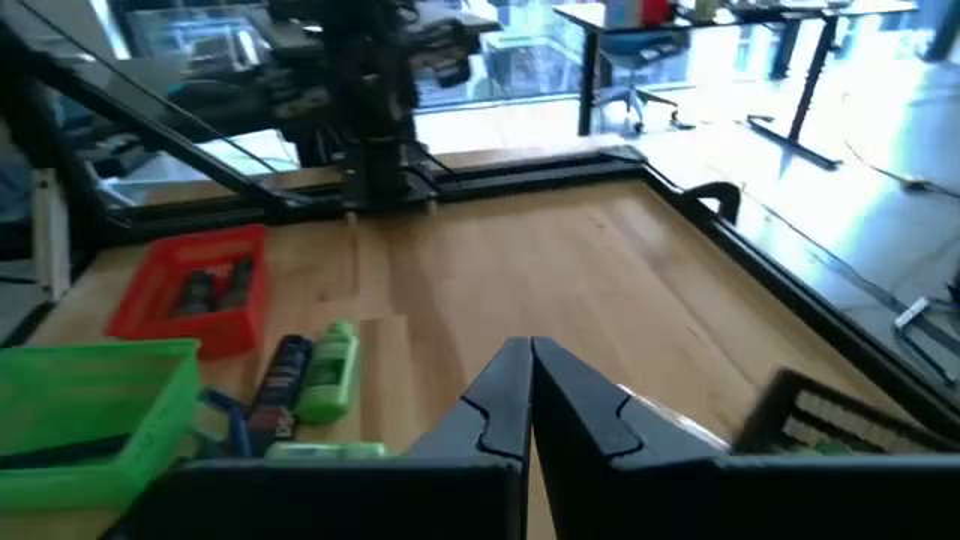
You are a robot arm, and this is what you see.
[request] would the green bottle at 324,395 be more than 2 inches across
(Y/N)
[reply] N
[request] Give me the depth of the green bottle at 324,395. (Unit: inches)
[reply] 14 inches
